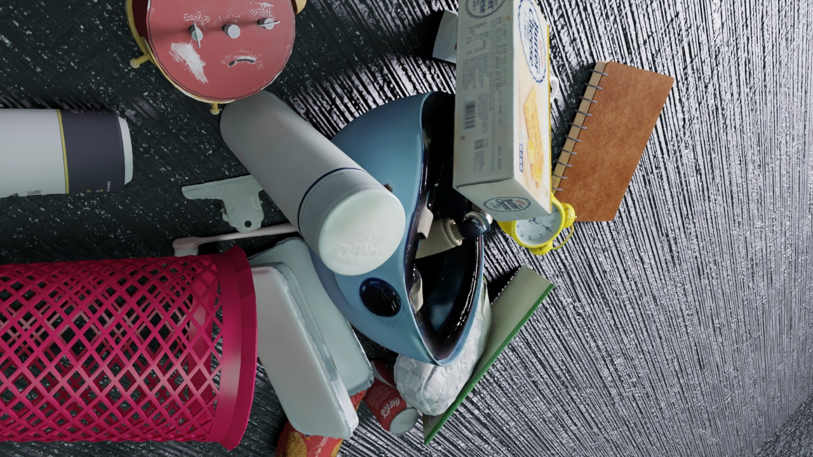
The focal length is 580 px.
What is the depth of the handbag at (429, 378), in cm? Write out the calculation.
Edges: (400, 394), (491, 313)
True span across the view: about 15.2 cm
Span in pixels = sqrt((491 - 400)^2 + (394 - 313)^2) = 122 px
Depth = focal length * true span / span in pixels = 580 * 15.2 / 122 = 72.3 cm
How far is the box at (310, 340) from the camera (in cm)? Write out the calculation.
Edges: (259, 253), (349, 438)
True span across the view: about 22.6 cm
Span in pixels = sqrt((349 - 259)^2 + (438 - 253)^2) = 206 px
Depth = focal length * true span / span in pixels = 580 * 22.6 / 206 = 63.6 cm
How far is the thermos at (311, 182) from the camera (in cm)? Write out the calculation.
Edges: (231, 103), (388, 259)
True span across the view: about 17.6 cm
Span in pixels = sqrt((388 - 231)^2 + (259 - 103)^2) = 221 px
Depth = focal length * true span / span in pixels = 580 * 17.6 / 221 = 46.2 cm
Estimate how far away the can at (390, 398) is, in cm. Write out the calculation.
Edges: (371, 362), (414, 426)
True span across the view: about 10.1 cm
Span in pixels = sqrt((414 - 371)^2 + (426 - 362)^2) = 77 px
Depth = focal length * true span / span in pixels = 580 * 10.1 / 77 = 76.1 cm
